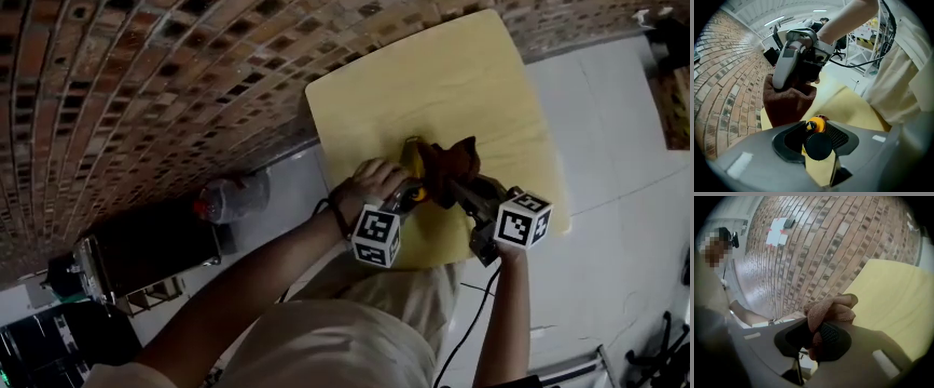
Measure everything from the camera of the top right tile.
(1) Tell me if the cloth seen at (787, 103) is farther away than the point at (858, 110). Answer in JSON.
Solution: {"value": false}
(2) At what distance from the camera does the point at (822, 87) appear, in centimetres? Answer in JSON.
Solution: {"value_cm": 31.3}
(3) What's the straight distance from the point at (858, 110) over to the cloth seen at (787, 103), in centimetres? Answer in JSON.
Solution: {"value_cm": 26.7}
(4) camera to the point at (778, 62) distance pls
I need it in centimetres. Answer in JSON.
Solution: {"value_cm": 9.6}
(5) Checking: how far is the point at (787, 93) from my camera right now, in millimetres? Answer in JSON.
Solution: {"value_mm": 105}
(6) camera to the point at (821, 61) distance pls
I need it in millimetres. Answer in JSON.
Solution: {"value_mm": 141}
